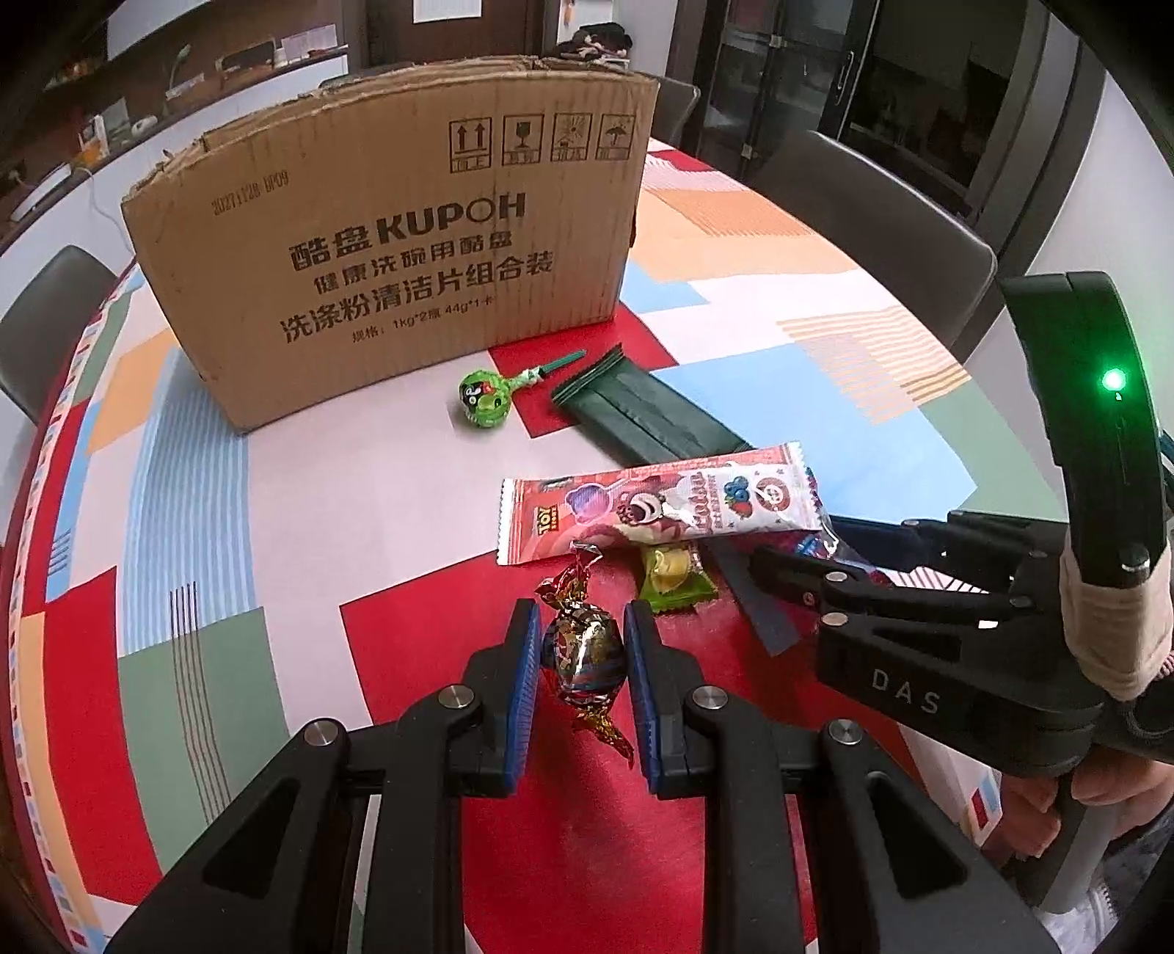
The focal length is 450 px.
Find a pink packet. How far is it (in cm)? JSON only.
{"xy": [752, 492], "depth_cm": 16.0}
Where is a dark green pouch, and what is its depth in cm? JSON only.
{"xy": [629, 412], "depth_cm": 20.9}
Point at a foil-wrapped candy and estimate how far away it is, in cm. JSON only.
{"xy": [585, 657], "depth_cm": 10.6}
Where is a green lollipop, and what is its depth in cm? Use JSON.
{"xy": [486, 392], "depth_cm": 19.3}
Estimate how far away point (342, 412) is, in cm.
20.9
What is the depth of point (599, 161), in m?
0.159
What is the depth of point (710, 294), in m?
0.291
